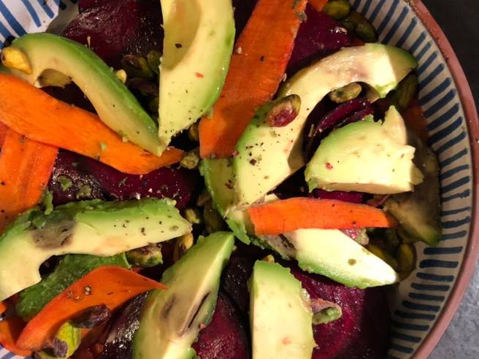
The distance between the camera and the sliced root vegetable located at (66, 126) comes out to 38 centimetres.
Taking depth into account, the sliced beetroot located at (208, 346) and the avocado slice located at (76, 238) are 8 centimetres apart.
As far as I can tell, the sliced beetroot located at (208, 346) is 39 centimetres from the camera.
